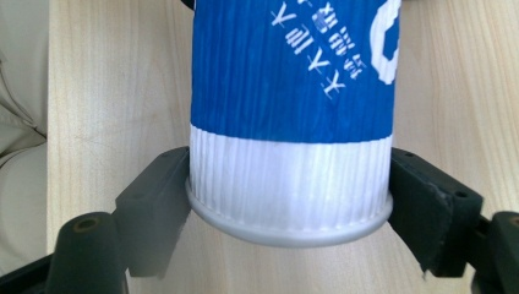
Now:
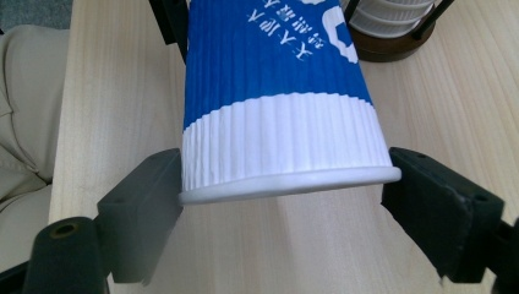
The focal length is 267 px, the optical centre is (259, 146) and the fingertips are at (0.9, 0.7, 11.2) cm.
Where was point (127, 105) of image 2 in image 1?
[122, 49]
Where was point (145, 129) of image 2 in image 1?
[142, 75]
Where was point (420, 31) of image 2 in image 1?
out of view
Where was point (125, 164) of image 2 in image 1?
[123, 113]
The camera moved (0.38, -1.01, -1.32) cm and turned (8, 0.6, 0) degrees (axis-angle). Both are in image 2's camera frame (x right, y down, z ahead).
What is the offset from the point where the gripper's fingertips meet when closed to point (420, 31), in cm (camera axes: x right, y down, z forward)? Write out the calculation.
Same point in image 1: out of view, so can't triangulate
Depth ≈ 21.3 cm
Right of the camera ≈ 13.0 cm
Down from the camera ≈ -9.3 cm
From the fingertips = (right, down, depth) − fingertips = (13.0, -9.3, 21.3) − (0.9, 0.7, 11.2) = (12.1, -10.0, 10.1) cm
Would closing now pinch that exact spot? no
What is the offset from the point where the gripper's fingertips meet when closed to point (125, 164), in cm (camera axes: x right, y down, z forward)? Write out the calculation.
Same point in image 1: (123, 113)
Lens distortion: small
With the camera's turn undone = (123, 113) rotated by (-8, -0.6, 0) degrees = (120, 150)
Disparity in y = 150 − 164 = -14 px
Pixels from centre = 150 − 146 = 4 px
Depth = (focal length × move down − pixels from centre × move ahead) / disparity = (267 × (-1.01) − 4 × (-1.32)) / (-14) = (-269.67 − (-5.28)) / (-14) = -264.39 / (-14) = 18.9 cm
Right of the camera = (x − centre x) × depth / focal length = (125 − 259) × 18.9 / 267 = -9.5 cm
Down from the camera = (y − centre y) × depth / focal length = (164 − 146) × 18.9 / 267 = 1.3 cm
From the fingertips = (right, down, depth) − fingertips = (-9.5, 1.3, 18.9) − (0.9, 0.7, 11.2) = (-10.4, 0.6, 7.7) cm
Would closing now pinch that exact spot? no
